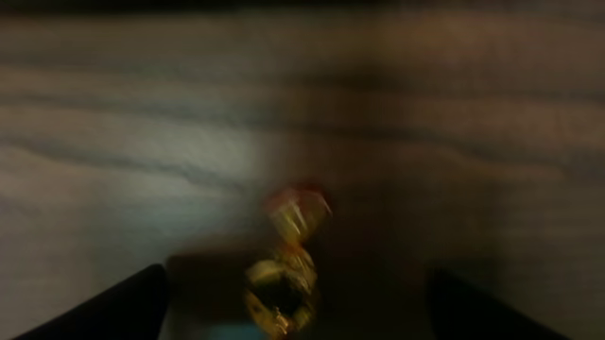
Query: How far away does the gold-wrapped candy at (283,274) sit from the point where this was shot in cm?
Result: 8.8
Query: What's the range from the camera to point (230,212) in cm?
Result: 9.7
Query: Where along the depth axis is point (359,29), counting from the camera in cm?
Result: 9.5
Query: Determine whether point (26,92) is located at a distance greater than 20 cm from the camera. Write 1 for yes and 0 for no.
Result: 0
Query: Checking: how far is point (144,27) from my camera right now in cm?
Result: 9.4
